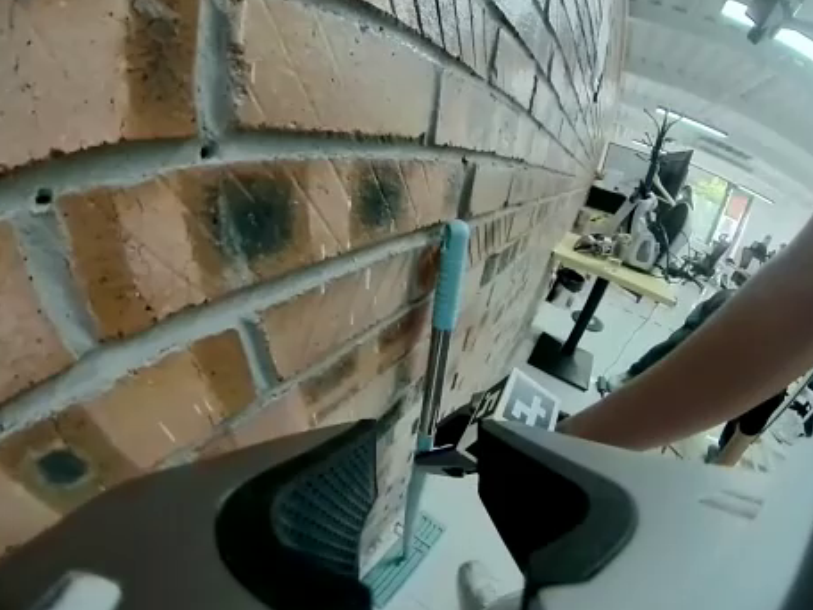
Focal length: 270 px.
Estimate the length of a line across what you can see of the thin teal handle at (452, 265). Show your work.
True span ≈ 10.0 cm
Edges: (444, 328), (458, 220)
Apparent span = √((458 − 444)² + (328 − 220)²) = 109 px
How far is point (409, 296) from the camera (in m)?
0.221
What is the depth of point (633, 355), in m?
1.838
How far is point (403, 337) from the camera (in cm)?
24.4
